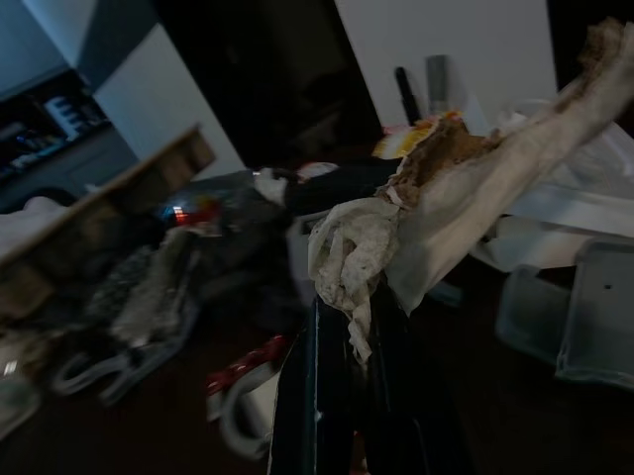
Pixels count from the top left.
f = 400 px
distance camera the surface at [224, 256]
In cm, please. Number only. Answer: 29.0
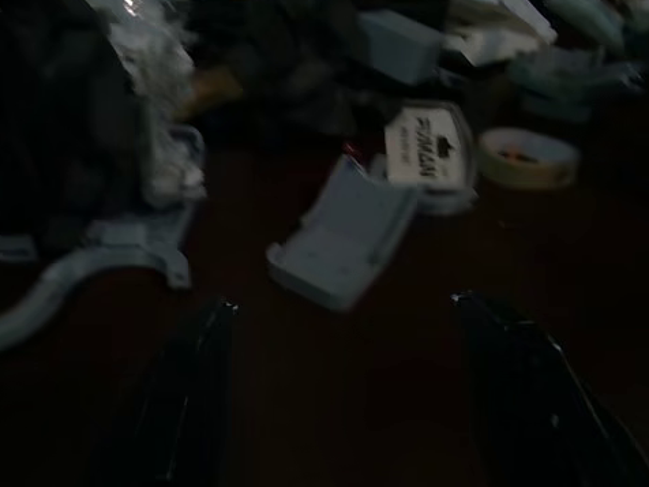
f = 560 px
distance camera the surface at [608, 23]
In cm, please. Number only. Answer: 35.8
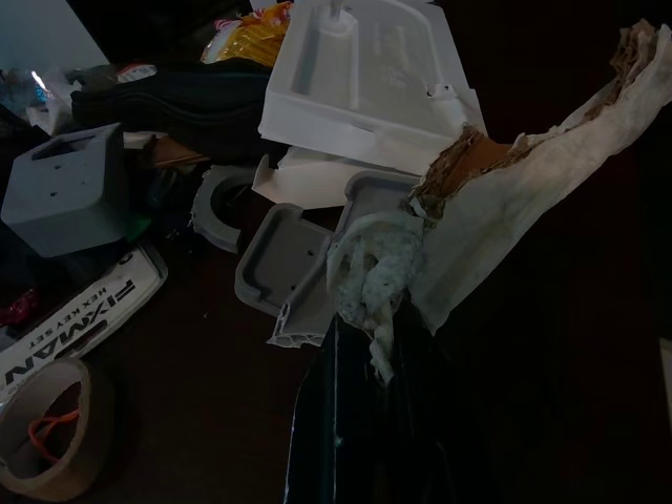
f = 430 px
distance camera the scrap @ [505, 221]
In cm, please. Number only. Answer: 10.9
